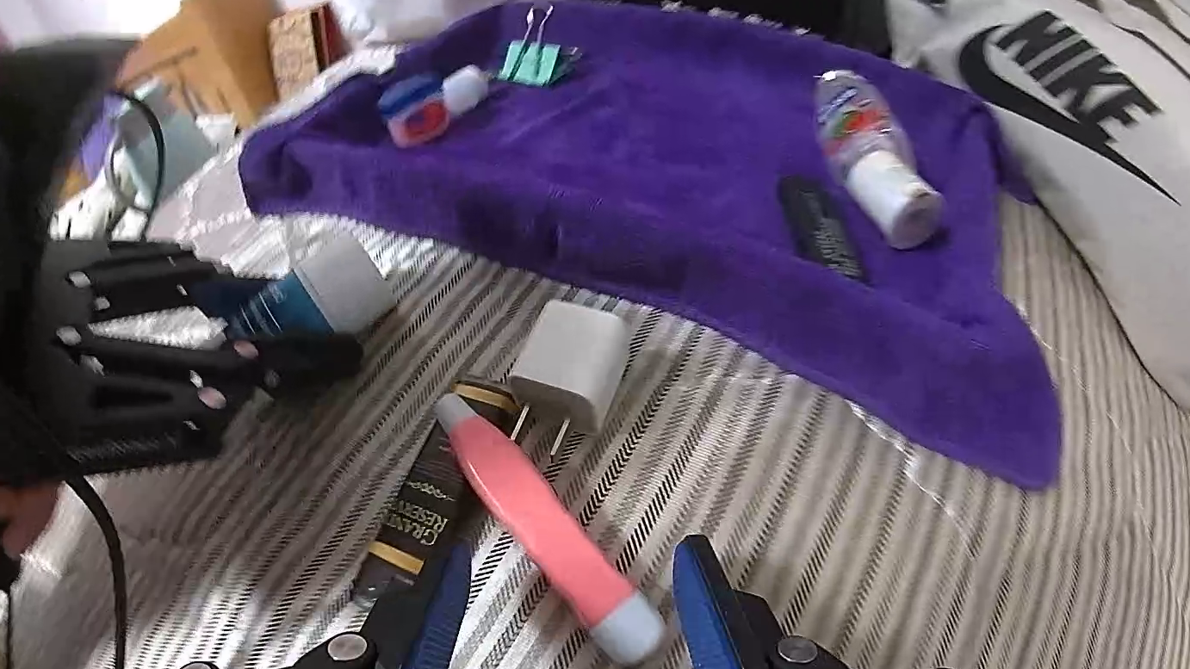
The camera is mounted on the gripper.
The pink tube at (626,624): how wide? Report lengths in m. 0.014
Quick check: how far is the pink tube at (626,624) from the white cap at (898,201)? Report lengths in m. 0.174
Could you figure out which of the purple towel at (630,177) and the white cap at (898,201) is farther away? purple towel
